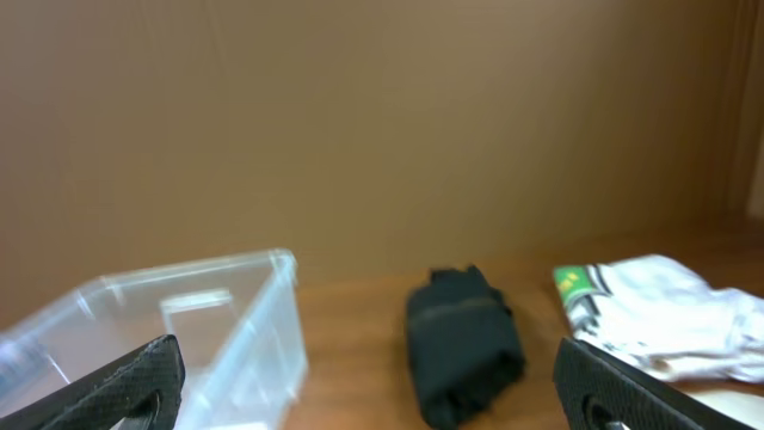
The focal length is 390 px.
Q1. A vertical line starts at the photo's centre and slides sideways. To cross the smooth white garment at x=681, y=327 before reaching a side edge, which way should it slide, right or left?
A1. right

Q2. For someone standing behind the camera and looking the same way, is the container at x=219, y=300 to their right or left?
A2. left

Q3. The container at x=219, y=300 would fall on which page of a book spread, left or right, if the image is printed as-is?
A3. left

